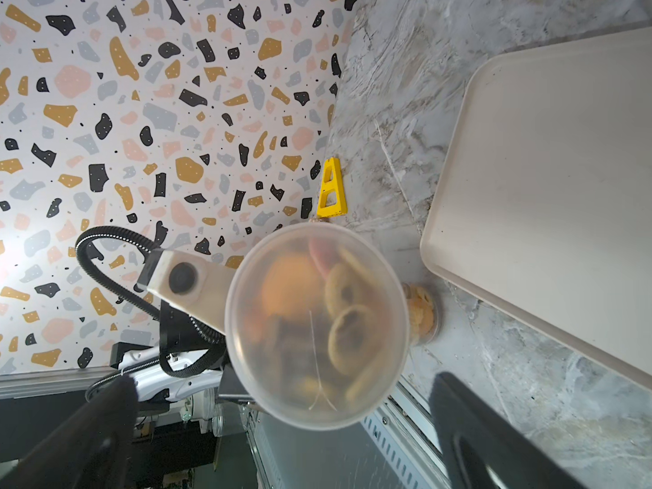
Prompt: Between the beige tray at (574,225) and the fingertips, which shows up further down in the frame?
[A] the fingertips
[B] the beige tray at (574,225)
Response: [A] the fingertips

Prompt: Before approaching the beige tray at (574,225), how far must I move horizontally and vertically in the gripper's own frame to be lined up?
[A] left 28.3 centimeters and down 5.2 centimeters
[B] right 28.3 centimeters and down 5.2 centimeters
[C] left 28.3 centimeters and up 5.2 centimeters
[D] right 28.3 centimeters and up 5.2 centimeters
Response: [B] right 28.3 centimeters and down 5.2 centimeters

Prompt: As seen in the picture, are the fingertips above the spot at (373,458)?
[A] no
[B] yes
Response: [B] yes

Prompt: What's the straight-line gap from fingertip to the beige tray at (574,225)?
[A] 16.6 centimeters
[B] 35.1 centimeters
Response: [B] 35.1 centimeters

